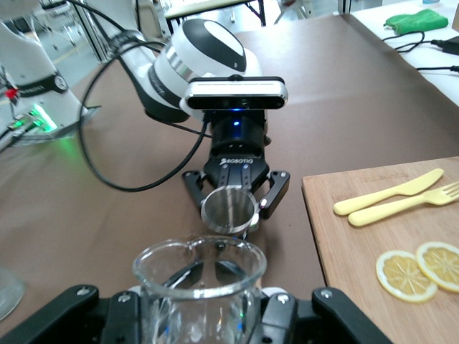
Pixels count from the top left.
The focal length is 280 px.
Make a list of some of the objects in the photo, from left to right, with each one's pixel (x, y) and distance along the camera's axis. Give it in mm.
1. wooden cutting board: [348, 254], 334 mm
2. lemon slice: [398, 271], 303 mm
3. yellow knife: [411, 188], 385 mm
4. green cloth: [427, 19], 880 mm
5. lemon slice: [439, 261], 302 mm
6. yellow fork: [445, 195], 365 mm

